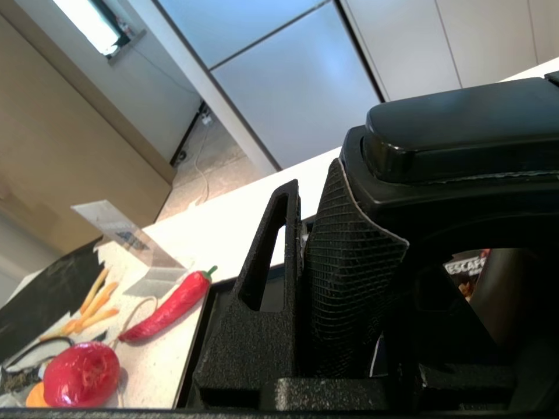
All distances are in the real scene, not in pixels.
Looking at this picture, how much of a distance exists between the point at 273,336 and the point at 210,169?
10.108 feet

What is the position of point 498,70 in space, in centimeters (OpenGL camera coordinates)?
(97.5, 62.0, -161.8)

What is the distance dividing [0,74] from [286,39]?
1.759m

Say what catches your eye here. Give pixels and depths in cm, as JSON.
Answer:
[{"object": "tomato", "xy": [81, 372], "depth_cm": 43.5}, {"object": "red chili", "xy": [168, 305], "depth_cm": 50.3}]

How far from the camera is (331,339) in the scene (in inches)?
3.17

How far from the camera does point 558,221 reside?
5.8cm

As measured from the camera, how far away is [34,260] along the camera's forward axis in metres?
2.147

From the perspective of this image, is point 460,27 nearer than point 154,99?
Yes

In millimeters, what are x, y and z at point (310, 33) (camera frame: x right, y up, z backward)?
(127, 721, -1545)

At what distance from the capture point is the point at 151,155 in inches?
123.05

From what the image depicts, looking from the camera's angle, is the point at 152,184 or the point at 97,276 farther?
the point at 152,184

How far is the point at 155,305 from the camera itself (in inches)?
22.05

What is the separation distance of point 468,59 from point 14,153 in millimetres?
2396

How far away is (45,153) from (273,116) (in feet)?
4.778

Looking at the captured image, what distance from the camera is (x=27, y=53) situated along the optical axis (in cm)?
245.1

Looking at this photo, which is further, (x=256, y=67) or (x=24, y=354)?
(x=256, y=67)

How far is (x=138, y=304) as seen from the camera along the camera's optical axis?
0.593 m

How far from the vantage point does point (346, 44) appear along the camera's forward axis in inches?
61.54
